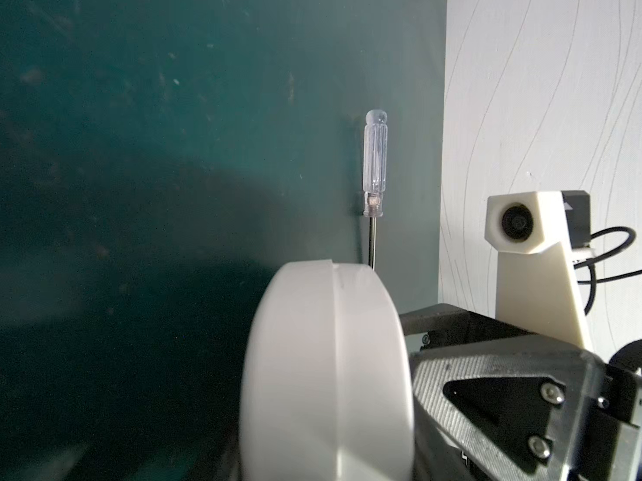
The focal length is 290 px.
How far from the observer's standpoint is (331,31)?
17.1 cm

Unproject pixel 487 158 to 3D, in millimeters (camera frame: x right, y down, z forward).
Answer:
(325, -150, 557)

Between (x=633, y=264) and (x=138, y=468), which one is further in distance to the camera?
(x=633, y=264)

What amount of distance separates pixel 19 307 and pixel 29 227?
0.052 feet

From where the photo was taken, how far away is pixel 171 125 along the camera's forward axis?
3.53 inches

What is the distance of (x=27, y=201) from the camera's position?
6.3cm

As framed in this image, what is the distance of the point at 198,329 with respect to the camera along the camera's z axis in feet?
0.333

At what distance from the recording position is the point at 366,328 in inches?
2.99

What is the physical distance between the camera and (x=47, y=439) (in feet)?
0.226

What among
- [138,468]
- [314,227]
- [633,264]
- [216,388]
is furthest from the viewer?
[633,264]

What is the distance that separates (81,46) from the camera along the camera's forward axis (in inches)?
2.73

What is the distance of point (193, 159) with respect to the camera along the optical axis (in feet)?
0.316

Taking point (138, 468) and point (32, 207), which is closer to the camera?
point (32, 207)

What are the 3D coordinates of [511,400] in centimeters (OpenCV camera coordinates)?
(8.4, 6.6, 12.7)

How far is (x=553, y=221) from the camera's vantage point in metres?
0.138

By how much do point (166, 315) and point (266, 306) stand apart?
0.035 m

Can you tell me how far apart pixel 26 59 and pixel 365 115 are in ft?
0.635

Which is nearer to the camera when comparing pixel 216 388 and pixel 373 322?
pixel 373 322

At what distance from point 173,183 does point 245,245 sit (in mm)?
36

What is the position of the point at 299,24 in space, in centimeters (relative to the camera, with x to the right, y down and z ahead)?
(-1.0, -10.1, 14.3)

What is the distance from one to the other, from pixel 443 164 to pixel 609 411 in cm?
54.0

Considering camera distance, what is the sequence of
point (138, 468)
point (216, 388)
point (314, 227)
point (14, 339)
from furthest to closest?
point (314, 227), point (216, 388), point (138, 468), point (14, 339)

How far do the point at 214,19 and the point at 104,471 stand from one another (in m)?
0.132
